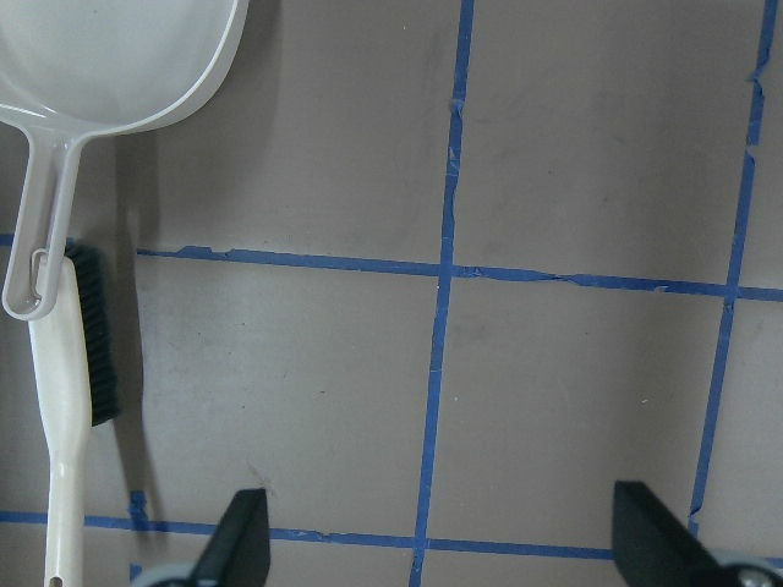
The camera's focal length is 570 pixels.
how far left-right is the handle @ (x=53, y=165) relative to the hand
24.2 cm to the left, roughly.
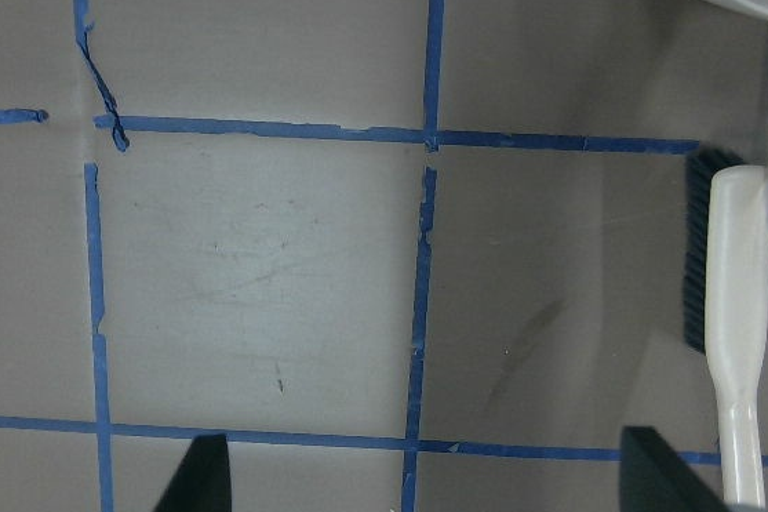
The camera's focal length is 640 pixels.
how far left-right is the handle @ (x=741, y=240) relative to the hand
21.7 cm to the right, roughly.
